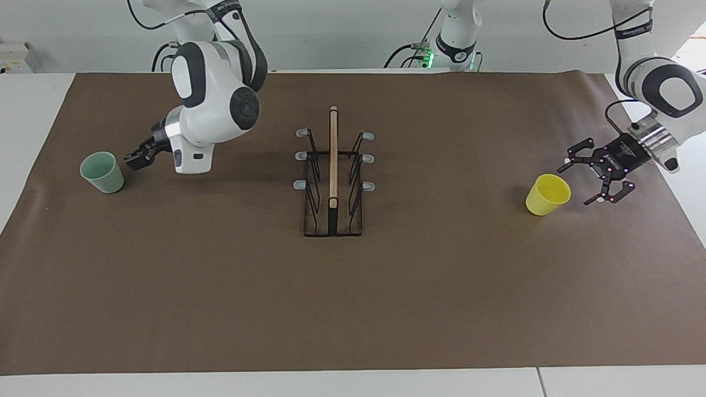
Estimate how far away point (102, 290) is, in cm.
86.1
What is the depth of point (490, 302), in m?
0.86
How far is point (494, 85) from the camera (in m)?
1.22
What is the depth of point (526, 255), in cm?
91.9
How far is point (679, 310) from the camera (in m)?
0.86
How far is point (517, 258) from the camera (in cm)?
91.4
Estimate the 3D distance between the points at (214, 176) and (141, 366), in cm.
42.8
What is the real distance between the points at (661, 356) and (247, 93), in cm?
93.5
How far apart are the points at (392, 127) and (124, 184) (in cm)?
69.5
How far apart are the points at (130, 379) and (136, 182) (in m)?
0.43
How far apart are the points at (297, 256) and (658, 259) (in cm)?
80.3
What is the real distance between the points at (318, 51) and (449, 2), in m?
0.95
